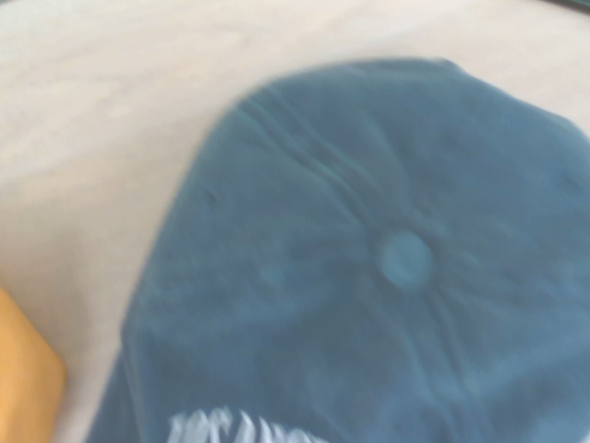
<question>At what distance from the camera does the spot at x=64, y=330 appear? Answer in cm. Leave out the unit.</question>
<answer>31.3</answer>
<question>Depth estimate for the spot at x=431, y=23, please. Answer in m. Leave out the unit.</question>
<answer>0.317</answer>
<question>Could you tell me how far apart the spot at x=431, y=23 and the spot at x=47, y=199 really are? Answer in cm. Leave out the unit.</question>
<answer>18.3</answer>
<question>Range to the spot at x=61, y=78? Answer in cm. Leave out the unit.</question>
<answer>32.4</answer>
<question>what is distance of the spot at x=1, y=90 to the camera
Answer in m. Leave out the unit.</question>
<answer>0.324</answer>
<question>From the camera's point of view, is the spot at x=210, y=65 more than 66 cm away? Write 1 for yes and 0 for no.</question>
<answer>0</answer>
